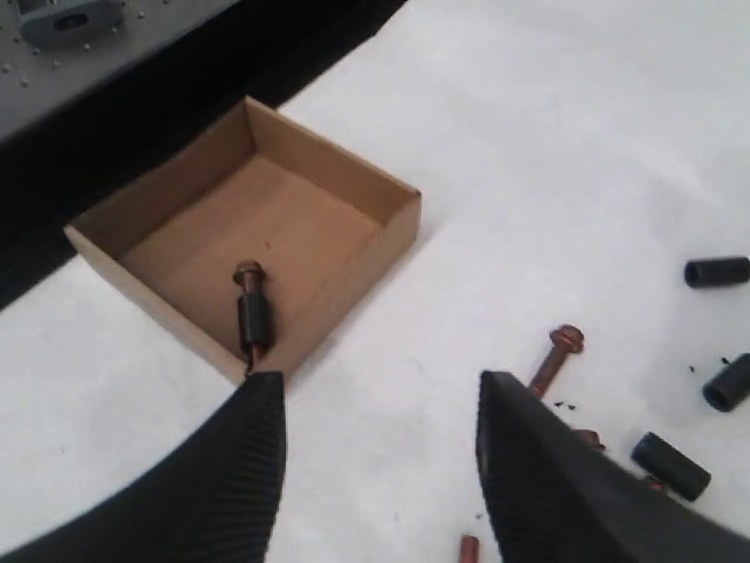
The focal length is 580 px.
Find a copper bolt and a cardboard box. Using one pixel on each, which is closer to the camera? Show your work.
Copper bolt: pixel (566, 339), depth ≈ 33.1 cm
Cardboard box: pixel (261, 190), depth ≈ 40.9 cm
Depths: 33.1 < 40.9
Answer: copper bolt
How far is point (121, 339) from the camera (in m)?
0.35
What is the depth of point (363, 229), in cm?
39.1
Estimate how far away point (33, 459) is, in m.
0.31
